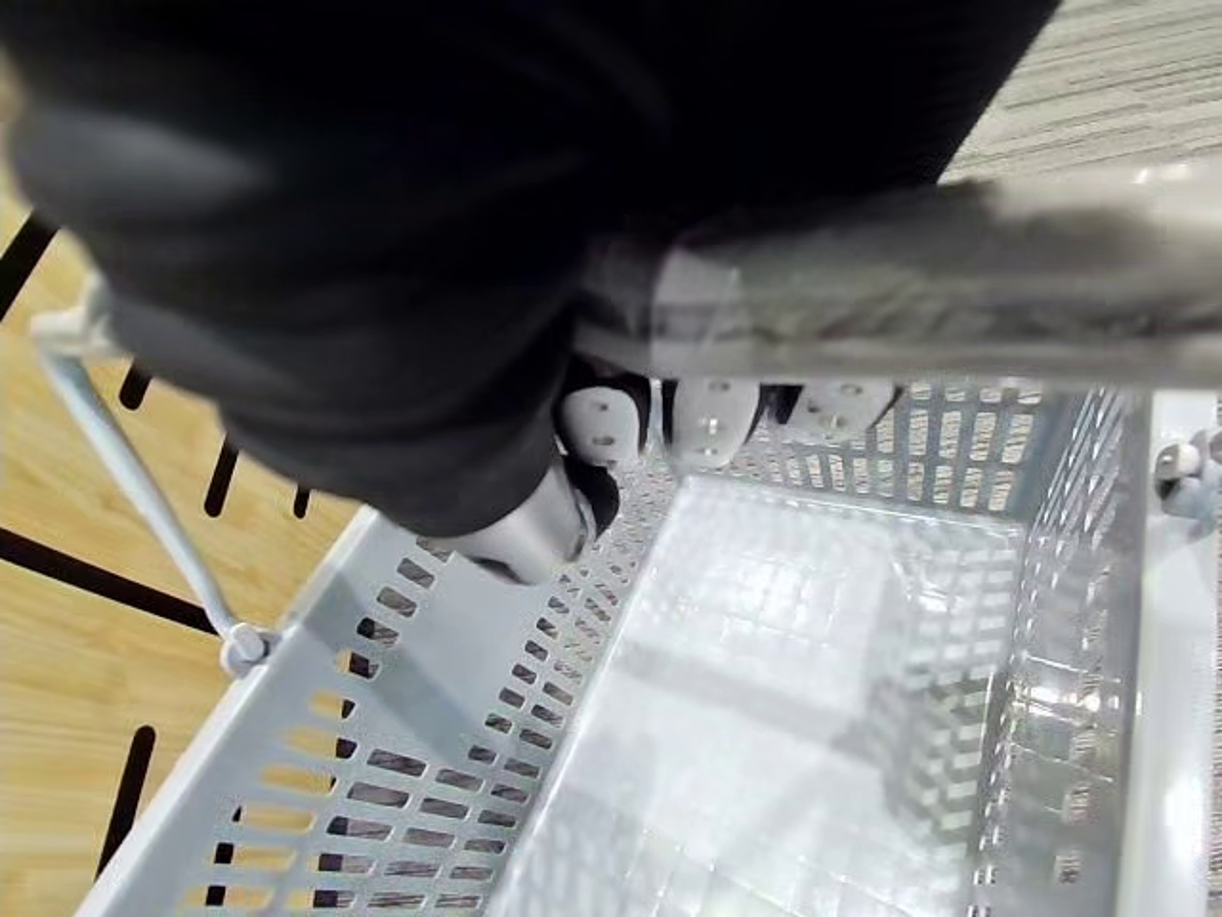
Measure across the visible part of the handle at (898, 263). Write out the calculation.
Actual size ~ 1.7 cm
Edges: (898, 193), (898, 379)
Apparent size = 379 - 193 = 186 px
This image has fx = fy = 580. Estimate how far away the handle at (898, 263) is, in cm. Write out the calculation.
Depth = focal length * actual size / apparent size = 580 * 1.7 / 186 = 5.3 cm
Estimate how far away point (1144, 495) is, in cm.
13.5
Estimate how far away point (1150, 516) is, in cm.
13.1
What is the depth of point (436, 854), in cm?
26.5
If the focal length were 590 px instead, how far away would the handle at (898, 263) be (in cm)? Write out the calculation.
Depth = focal length * actual size / apparent size = 590 * 1.7 / 186 = 5.4 cm
